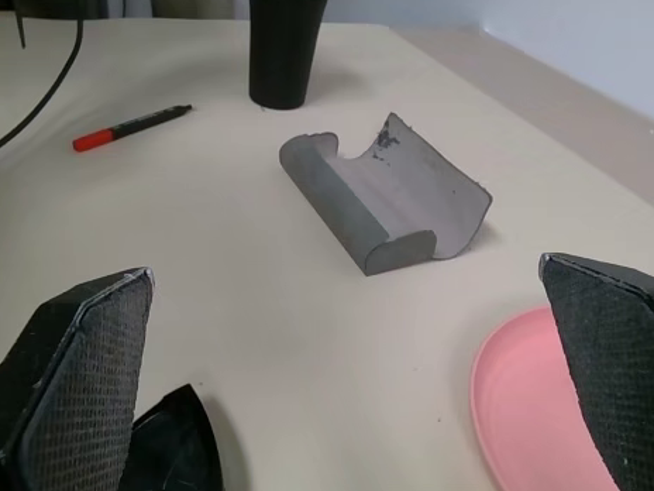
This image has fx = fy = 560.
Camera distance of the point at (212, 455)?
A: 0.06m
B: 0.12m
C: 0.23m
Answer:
C
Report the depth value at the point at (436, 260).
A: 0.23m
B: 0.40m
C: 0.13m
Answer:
B
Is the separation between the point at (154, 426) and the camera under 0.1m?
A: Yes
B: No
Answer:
B
